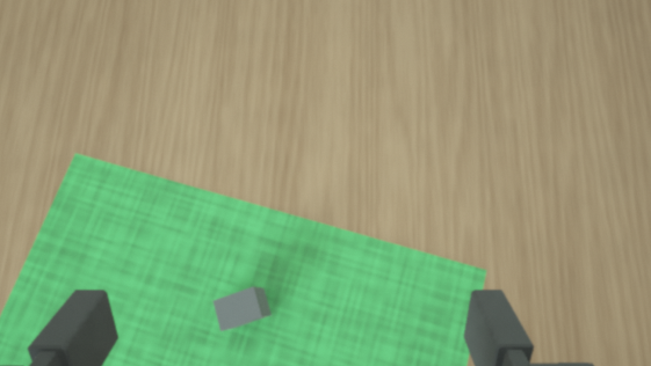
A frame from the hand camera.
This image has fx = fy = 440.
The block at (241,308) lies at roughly 29.0 centimetres from the camera.
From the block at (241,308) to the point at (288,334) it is 4.5 centimetres.
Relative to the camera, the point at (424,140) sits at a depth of 34.5 centimetres.
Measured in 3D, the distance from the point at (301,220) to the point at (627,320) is 24.2 centimetres.
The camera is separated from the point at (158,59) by 38.3 centimetres.
